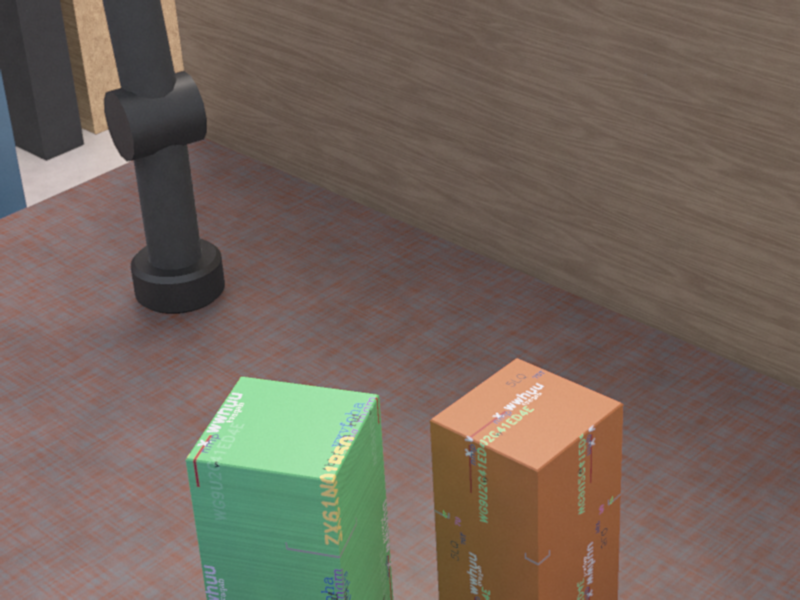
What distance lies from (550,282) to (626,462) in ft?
0.83

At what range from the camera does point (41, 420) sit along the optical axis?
3.876ft

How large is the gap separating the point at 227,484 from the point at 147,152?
0.51 meters

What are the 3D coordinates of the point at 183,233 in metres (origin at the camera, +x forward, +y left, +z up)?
(1.278, 0.173, 0.053)

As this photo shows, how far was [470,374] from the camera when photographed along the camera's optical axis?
3.950 ft

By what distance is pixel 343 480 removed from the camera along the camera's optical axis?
77.1 centimetres

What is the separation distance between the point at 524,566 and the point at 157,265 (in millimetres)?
569

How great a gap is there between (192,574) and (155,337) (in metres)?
0.29

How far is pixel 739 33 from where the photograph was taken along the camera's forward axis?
108.1 centimetres

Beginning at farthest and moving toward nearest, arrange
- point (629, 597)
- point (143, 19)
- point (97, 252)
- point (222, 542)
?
point (97, 252) > point (143, 19) > point (629, 597) > point (222, 542)

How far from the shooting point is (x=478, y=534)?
83.0 cm

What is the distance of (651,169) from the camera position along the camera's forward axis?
1188 mm

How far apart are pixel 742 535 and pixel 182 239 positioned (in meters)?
0.51

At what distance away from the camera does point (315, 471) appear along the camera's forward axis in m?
0.76

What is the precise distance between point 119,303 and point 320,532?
0.59m

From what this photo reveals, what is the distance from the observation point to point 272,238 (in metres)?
1.40

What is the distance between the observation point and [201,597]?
1007mm

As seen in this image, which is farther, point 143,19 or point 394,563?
point 143,19

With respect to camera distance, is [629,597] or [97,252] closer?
[629,597]

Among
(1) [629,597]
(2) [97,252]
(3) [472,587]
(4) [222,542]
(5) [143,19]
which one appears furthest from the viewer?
(2) [97,252]

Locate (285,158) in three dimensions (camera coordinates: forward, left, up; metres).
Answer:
(1.510, 0.108, 0.134)

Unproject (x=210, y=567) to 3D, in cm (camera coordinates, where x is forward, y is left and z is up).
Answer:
(81.0, 9.6, -13.6)

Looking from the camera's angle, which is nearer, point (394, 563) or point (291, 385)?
point (291, 385)
